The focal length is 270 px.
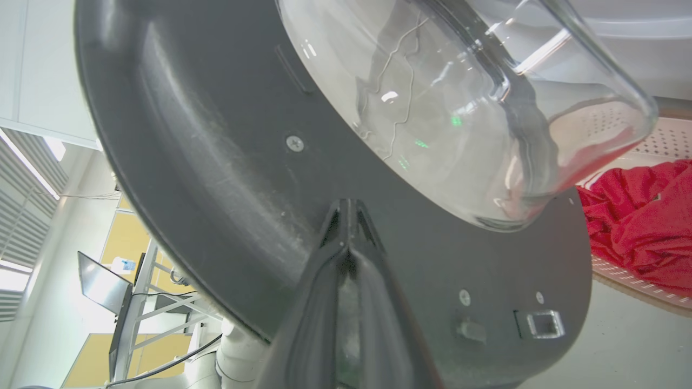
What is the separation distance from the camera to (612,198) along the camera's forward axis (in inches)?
16.78
